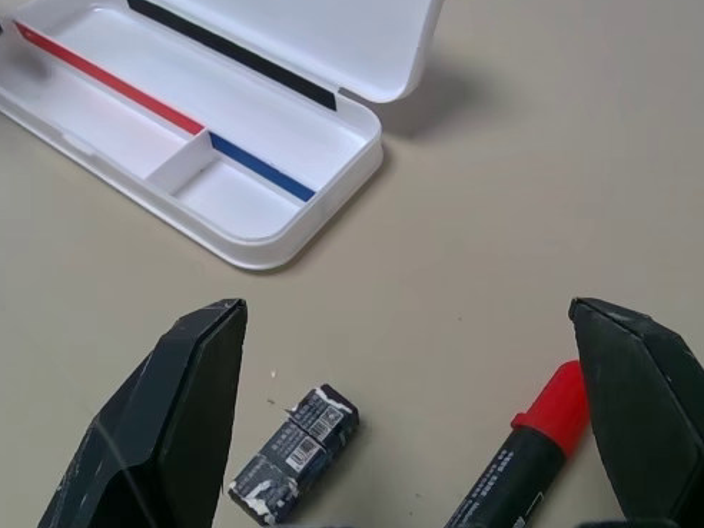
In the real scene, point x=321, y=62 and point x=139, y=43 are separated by 4.0 inches, point to point.
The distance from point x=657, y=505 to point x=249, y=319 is 5.7 inches.
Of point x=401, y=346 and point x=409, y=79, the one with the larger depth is point x=409, y=79.
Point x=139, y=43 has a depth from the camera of 11.3 inches.
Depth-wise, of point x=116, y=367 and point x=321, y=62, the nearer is point x=116, y=367.
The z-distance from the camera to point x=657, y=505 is 3.2 inches.
